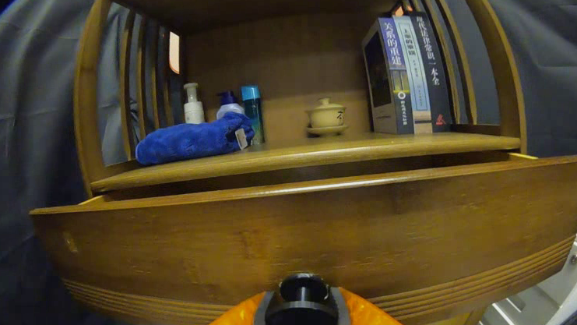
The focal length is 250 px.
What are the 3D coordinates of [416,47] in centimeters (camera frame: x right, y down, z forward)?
(22.4, -25.0, 37.9)

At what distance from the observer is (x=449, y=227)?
130mm

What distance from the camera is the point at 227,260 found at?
142 millimetres

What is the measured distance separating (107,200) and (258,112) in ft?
1.290

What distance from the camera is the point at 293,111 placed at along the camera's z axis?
24.84 inches

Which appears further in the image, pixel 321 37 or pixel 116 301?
pixel 321 37

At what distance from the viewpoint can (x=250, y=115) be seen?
22.49 inches

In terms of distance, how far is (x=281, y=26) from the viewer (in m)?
0.594

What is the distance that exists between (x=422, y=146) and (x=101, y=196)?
39.5cm

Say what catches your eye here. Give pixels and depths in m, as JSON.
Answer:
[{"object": "drawer", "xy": [311, 241], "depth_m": 0.137}, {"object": "white pump bottle", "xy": [192, 104], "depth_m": 0.584}, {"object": "folded blue towel", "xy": [192, 139], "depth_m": 0.382}, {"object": "countertop", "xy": [311, 153], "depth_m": 0.266}, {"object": "blue-capped bottle", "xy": [230, 106], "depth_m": 0.573}, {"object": "small lidded tea cup", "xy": [325, 115], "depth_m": 0.519}]

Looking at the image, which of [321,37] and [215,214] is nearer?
[215,214]

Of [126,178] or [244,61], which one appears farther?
[244,61]

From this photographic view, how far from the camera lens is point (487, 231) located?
0.128 m

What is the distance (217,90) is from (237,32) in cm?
19.8

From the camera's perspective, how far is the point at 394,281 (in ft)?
0.446

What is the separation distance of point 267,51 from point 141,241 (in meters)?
0.606

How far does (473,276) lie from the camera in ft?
0.431

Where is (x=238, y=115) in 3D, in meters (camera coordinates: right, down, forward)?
(-0.101, -0.110, 0.506)
